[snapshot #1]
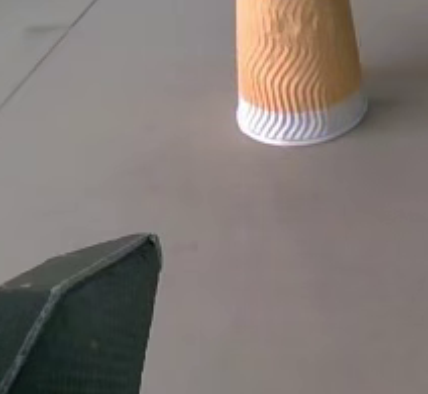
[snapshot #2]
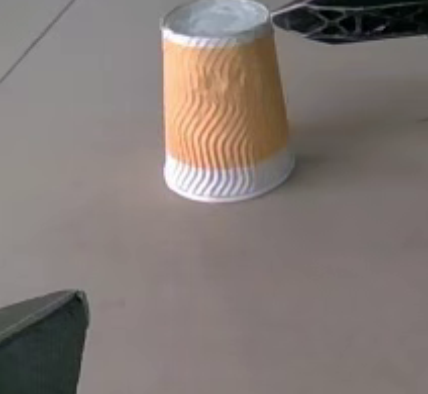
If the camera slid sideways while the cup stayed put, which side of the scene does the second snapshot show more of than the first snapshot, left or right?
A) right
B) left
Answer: A
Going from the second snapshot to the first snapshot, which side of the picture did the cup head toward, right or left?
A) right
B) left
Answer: A
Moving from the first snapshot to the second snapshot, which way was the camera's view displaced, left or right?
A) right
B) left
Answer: A
